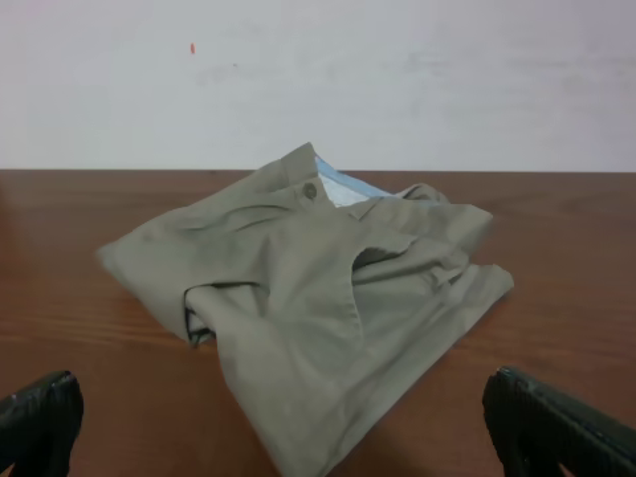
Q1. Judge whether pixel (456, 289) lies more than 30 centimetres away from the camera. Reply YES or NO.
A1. YES

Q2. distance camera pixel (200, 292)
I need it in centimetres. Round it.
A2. About 28 centimetres from the camera.

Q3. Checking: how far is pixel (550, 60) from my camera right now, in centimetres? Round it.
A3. Roughly 54 centimetres from the viewpoint.

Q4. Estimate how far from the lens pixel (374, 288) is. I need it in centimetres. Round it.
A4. Pixel (374, 288) sits about 35 centimetres away.

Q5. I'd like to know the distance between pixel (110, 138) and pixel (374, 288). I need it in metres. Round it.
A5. About 0.48 metres apart.

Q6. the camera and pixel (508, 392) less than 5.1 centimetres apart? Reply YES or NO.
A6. NO

